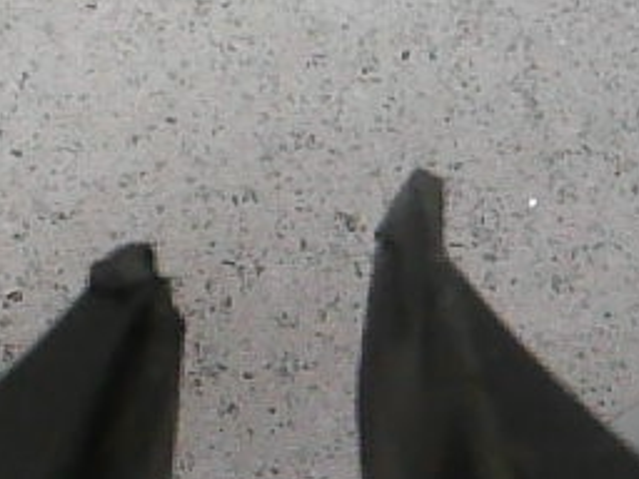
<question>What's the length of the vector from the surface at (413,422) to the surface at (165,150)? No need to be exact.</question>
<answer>The distance is about 23 cm.</answer>
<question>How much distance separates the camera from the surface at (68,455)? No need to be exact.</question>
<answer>About 8 cm.</answer>
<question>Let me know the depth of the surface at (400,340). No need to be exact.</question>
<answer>That's 12 cm.</answer>
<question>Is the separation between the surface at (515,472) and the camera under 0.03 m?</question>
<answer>no</answer>
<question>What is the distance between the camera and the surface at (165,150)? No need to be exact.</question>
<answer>It's roughly 33 cm from the lens.</answer>
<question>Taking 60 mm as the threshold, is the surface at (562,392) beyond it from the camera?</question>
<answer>yes</answer>
